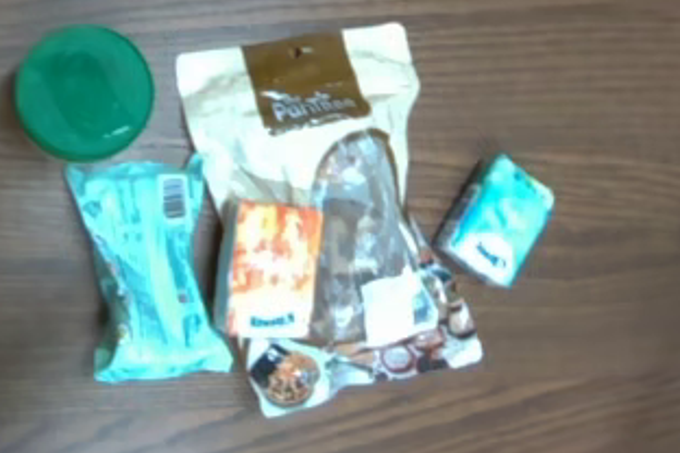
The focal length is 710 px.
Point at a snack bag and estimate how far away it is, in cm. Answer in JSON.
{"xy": [140, 194], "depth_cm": 40.3}
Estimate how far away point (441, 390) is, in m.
0.478
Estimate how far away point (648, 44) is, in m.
0.557
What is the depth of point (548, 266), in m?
0.512
